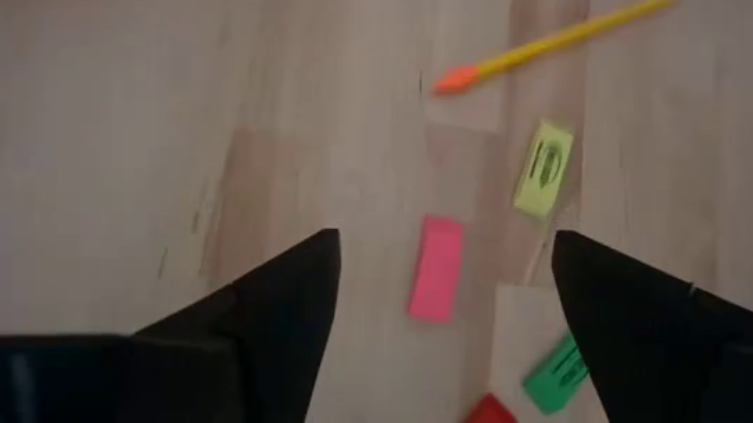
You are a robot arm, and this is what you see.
Should the camera swing left or right to bring the green eraser at (560,370) toward the centre of the view? -> right
Was the camera aimed too far left to have the green eraser at (560,370) centred? -> yes
If the image is read out row by row starting from the top, is the yellow eraser at (544,169) reached before the pink eraser at (438,265)? -> yes
